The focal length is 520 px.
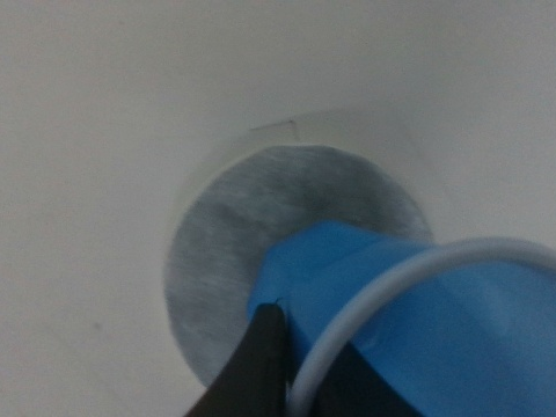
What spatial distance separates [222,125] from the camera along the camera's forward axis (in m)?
0.174

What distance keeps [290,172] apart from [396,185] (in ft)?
0.128

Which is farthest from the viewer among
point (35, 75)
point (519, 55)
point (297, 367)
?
point (519, 55)

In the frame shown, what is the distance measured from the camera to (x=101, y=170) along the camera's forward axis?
17.2 cm

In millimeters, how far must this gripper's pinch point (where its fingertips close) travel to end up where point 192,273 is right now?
67

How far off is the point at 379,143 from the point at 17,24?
0.122 meters

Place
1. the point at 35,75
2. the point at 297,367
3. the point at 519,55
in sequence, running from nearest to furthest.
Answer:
the point at 297,367 → the point at 35,75 → the point at 519,55

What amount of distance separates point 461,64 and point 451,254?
6.8 cm

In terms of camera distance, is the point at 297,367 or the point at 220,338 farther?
the point at 220,338

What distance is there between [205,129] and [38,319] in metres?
0.084

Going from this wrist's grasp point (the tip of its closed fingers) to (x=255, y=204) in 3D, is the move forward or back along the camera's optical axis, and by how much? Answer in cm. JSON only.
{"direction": "forward", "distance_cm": 5.6}

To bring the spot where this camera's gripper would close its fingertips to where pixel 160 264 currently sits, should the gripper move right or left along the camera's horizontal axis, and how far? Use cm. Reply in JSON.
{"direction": "left", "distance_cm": 4.5}

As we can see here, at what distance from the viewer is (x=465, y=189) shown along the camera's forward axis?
191mm

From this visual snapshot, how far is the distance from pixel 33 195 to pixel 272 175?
0.078m

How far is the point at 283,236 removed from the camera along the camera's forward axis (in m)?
0.178

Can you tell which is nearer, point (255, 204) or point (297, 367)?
point (297, 367)

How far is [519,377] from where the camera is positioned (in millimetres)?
186

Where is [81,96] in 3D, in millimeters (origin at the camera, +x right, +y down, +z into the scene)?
(-62, -35, 167)

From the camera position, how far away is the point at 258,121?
17.6cm

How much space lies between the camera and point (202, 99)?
17.3cm

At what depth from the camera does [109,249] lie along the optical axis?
17.6 cm

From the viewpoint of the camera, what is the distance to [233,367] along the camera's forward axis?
88 millimetres

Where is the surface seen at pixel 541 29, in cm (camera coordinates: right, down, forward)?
(9.4, -6.4, 18.8)

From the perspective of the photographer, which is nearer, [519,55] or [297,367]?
[297,367]

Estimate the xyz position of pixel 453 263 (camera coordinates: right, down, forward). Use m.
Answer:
(0.064, 0.020, 0.190)

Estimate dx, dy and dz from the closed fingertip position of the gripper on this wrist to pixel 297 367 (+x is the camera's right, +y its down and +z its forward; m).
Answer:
(-0.001, 0.000, -0.021)
